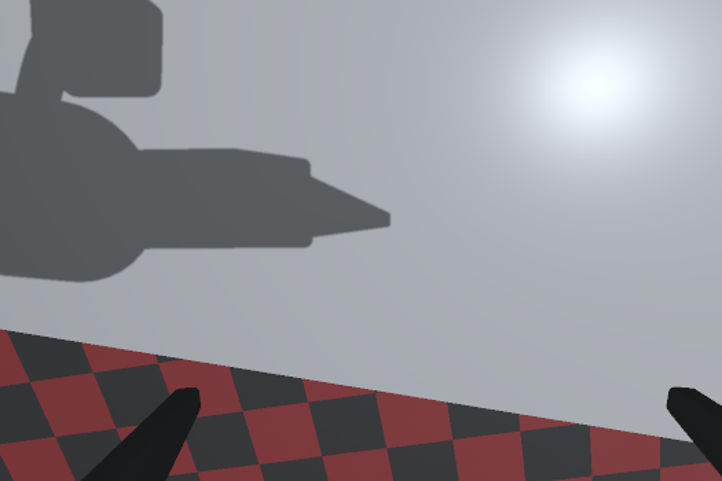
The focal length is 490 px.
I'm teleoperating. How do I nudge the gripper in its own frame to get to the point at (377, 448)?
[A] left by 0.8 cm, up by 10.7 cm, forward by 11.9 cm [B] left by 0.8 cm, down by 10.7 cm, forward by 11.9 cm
[B] left by 0.8 cm, down by 10.7 cm, forward by 11.9 cm
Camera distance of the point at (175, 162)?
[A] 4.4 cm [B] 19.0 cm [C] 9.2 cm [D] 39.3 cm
[B] 19.0 cm
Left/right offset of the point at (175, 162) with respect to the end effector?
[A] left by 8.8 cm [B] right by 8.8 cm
[A] left by 8.8 cm
